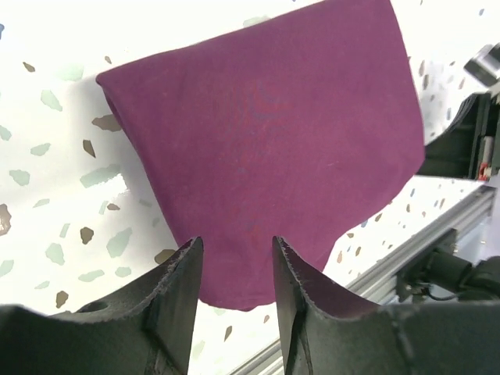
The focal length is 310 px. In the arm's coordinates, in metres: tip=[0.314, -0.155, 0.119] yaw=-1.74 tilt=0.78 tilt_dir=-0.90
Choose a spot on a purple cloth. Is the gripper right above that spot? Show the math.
Purple cloth: at (271, 128)
Where the gripper would land: (188, 204)
Gap right in the image ≈ 0.067 m
Gap up in the image ≈ 0.046 m
Image right, in the arm's axes = (cos(yaw), sin(yaw)) = (cos(-1.74), sin(-1.74)) = (-0.168, -0.986)
Image up, in the arm's axes = (-sin(yaw), cos(yaw)) = (0.986, -0.168)
Move = gap right * image right + gap up * image up = 0.067 * (-0.168, -0.986) + 0.046 * (0.986, -0.168) = (0.034, -0.074) m
Target = tip + move = (0.314, -0.155) + (0.034, -0.074) = (0.348, -0.229) m
Length of the move = sqrt(0.034^2 + (-0.074)^2) = 0.081 m
Lined up (within 0.02 m)? 0.081 >= 0.02, so no
